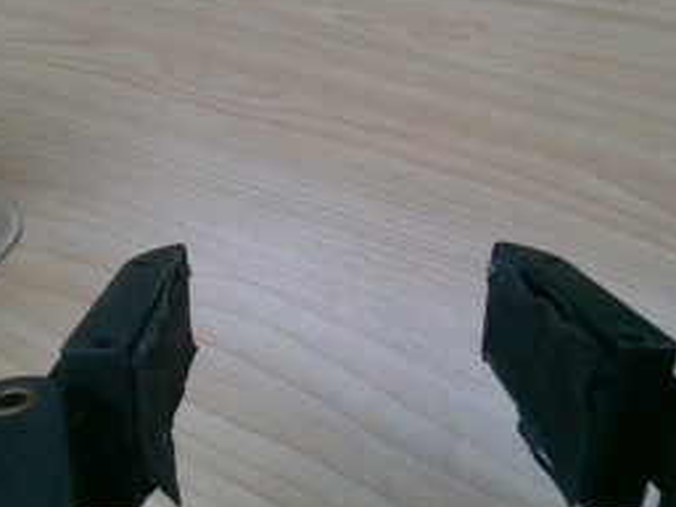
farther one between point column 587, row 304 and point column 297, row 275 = point column 297, row 275
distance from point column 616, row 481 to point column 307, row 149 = 17.9 centimeters
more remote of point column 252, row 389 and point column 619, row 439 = point column 252, row 389
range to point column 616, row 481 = 7.7 centimeters
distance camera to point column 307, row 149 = 23.4 centimeters
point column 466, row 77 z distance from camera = 25.1 centimeters
